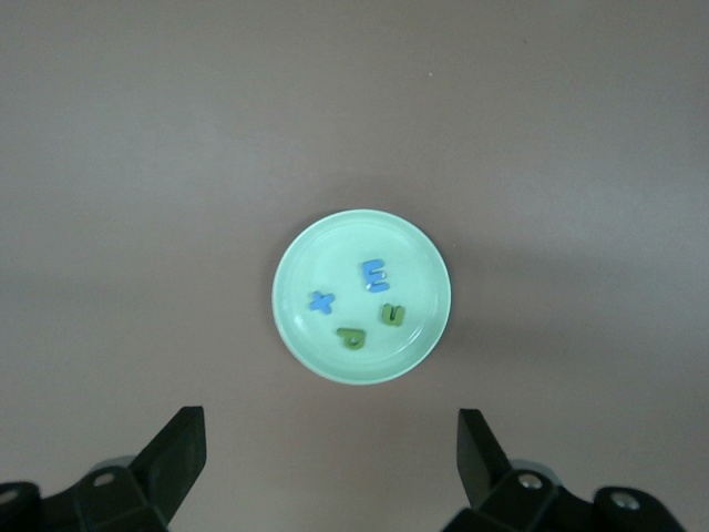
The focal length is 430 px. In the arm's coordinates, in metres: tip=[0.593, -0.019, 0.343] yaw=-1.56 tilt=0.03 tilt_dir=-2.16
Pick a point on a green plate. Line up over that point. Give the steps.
Green plate: pixel (360, 320)
Going straight down, the gripper lands at: (342, 293)
Offset right in the image ≈ 0.020 m
Offset up in the image ≈ -0.033 m
Image right, in the arm's axes = (cos(yaw), sin(yaw)) = (cos(-1.56), sin(-1.56)) = (0.011, -1.000)
Image up, in the arm's axes = (-sin(yaw), cos(yaw)) = (1.000, 0.011)
Move = offset right × image right + offset up × image up = 0.020 × (0.011, -1.000) + (-0.033) × (1.000, 0.011) = (-0.033, -0.020) m
Goal = tip + move = (0.593, -0.019) + (-0.033, -0.020) = (0.560, -0.039) m
Length of the move = √((-0.033)² + (-0.020)²) = 0.039 m
Lined up already (within 0.02 m)? 0.039 ≥ 0.02, so no
